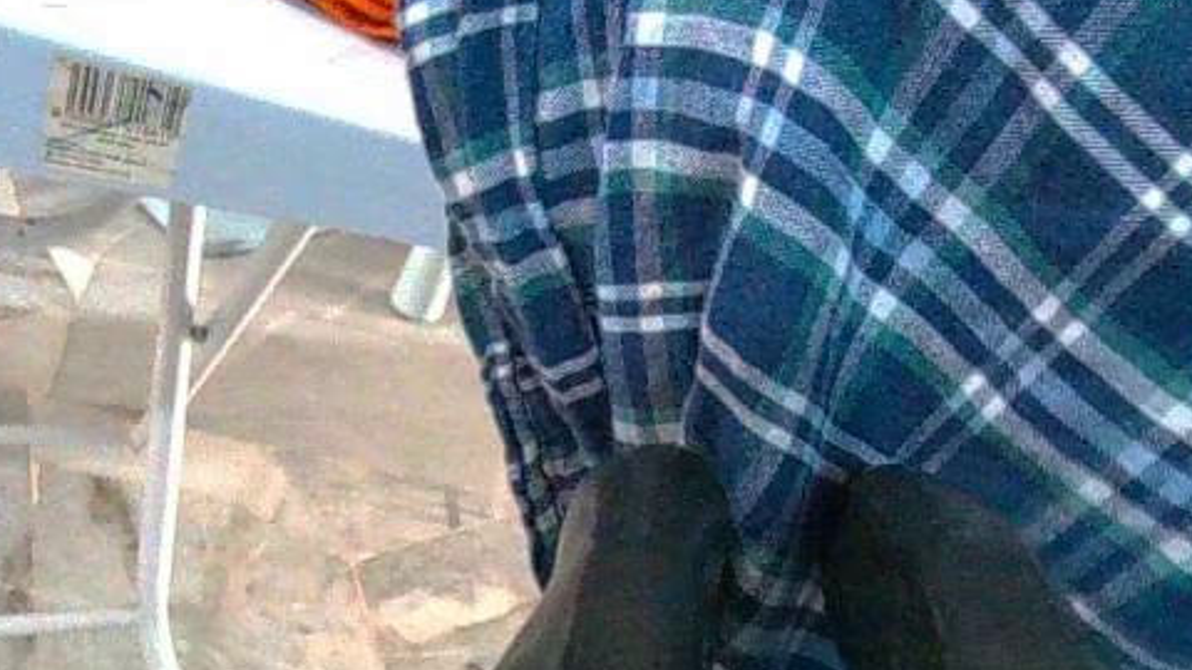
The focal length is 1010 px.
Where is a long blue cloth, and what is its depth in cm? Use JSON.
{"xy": [848, 160], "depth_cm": 9.4}
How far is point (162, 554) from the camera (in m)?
0.810
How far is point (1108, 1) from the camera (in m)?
0.087
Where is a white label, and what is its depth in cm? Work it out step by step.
Position in the image: (115, 120)
Endpoints: (101, 176), (124, 70)
Size in the image = √((124 − 101)² + (176 − 70)²) = 108 px
True size ≈ 3.2 cm
Depth = focal length × true size / size in the image = 1010 × 3.2 / 108 = 29.9 cm
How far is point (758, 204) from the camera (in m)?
0.092
